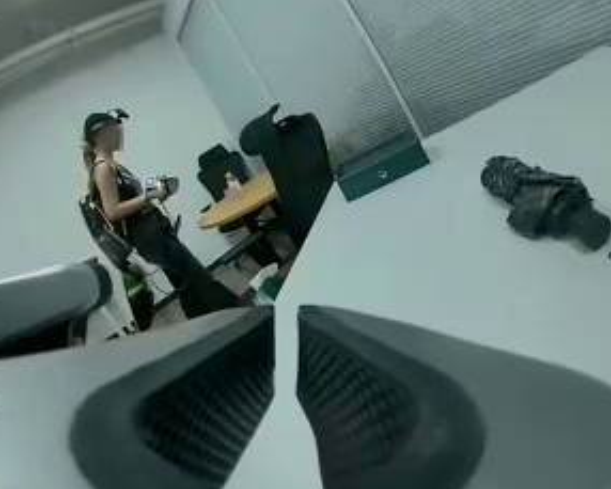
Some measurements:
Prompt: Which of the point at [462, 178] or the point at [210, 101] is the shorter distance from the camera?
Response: the point at [462, 178]

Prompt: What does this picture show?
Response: A tilted view past two dark gripper fingers shows a white tabletop with a bunched black item and a green box, while a person in a cap stands in a room with dark chairs and a wooden table.

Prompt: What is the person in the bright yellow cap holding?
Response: The cap is dark, not bright yellow, and the person is holding a pale device.

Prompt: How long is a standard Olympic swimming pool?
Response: 50 metres

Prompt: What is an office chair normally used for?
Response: It is used for sitting on, usually while working at a desk or table.

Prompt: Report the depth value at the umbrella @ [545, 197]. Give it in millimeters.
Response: roughly 315mm

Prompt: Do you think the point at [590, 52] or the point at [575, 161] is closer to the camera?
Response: the point at [575, 161]

